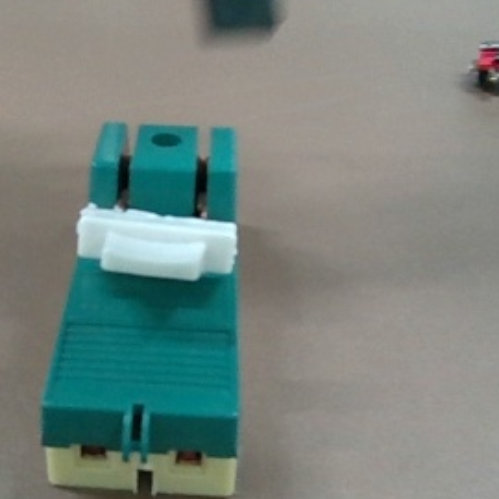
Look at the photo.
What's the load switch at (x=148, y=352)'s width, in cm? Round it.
Approximately 4 centimetres.
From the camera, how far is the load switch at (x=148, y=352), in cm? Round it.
I'd estimate 16 centimetres.
